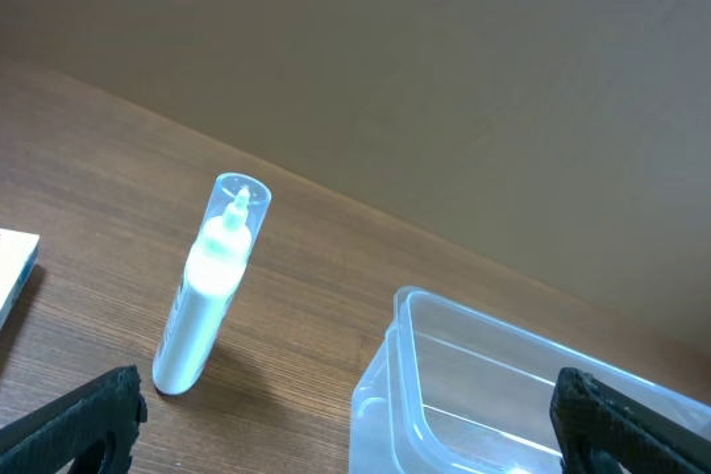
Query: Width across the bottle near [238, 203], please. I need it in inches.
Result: 1.1in
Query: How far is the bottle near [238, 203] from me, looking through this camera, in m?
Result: 0.222m
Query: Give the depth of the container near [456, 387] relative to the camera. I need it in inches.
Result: 12.3in
